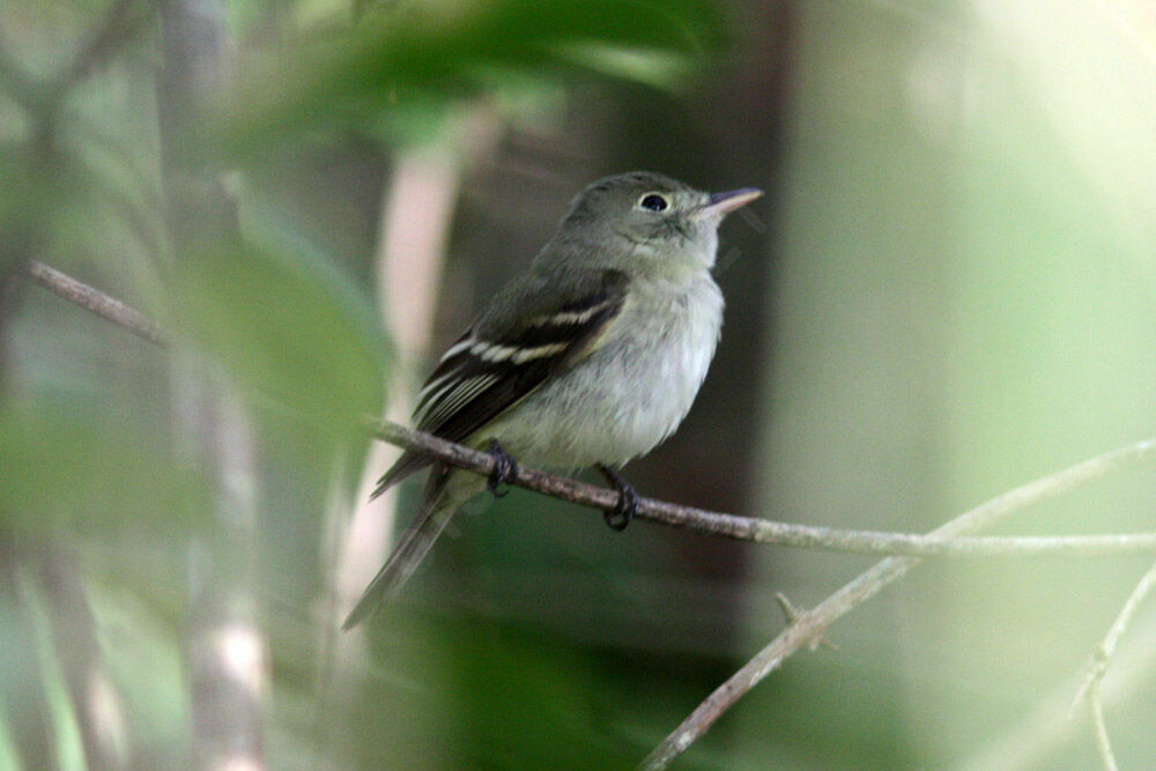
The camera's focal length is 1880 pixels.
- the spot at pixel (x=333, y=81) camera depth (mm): 170
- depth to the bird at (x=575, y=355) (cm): 39
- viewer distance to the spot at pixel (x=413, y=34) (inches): 7
